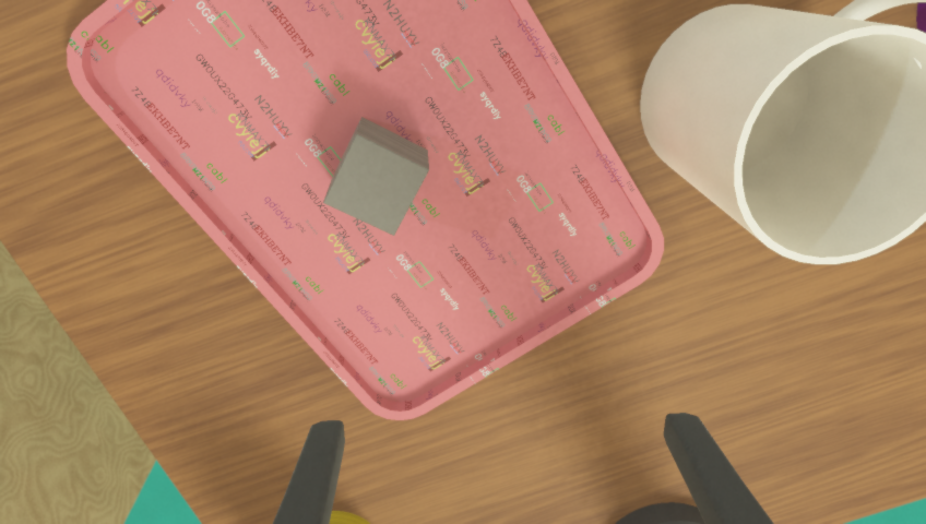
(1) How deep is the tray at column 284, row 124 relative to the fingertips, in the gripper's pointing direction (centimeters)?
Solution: 25.5 centimeters
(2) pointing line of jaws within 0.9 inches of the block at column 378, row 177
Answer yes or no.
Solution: no
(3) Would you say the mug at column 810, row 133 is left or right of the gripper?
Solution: right
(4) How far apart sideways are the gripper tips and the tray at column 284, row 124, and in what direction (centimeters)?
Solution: left by 8.9 centimeters
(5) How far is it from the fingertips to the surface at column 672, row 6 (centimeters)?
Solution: 28.9 centimeters
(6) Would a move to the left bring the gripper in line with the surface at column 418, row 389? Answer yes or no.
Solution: yes
